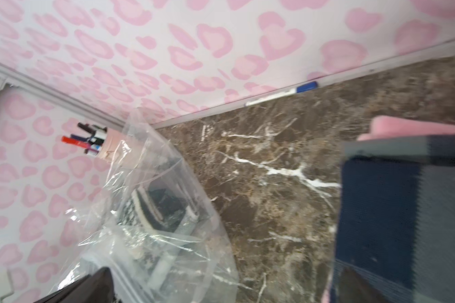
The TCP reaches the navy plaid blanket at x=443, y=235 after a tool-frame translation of 0.140 m right, 0.022 m down and 0.046 m forward.
